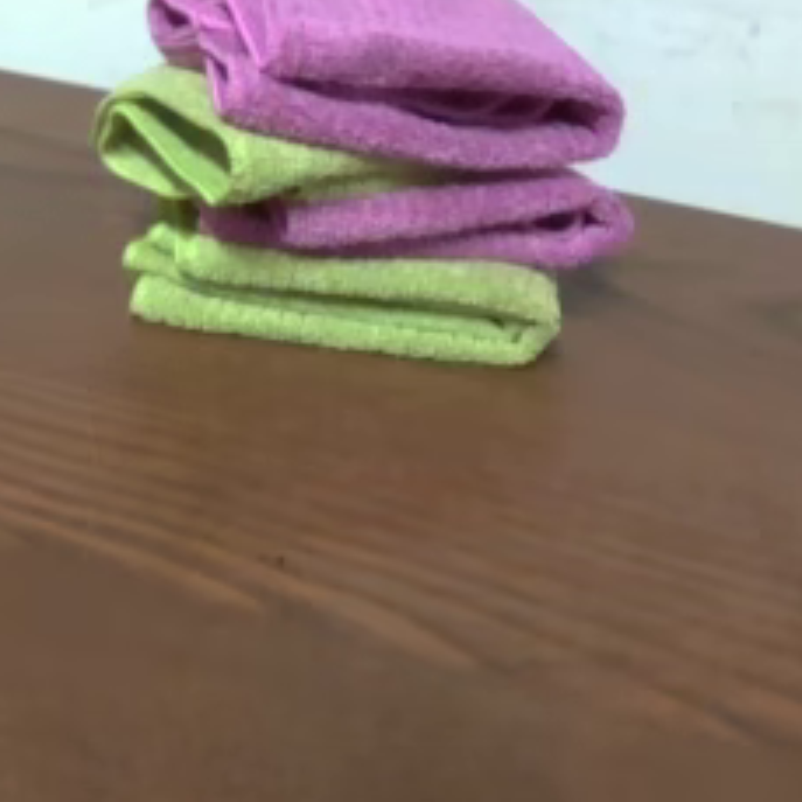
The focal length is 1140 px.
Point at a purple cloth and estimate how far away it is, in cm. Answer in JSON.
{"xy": [386, 61], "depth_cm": 36.9}
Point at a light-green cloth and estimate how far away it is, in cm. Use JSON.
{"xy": [457, 313], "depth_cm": 42.7}
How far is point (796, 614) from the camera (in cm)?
33.9
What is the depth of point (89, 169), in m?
0.551
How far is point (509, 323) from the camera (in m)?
0.426
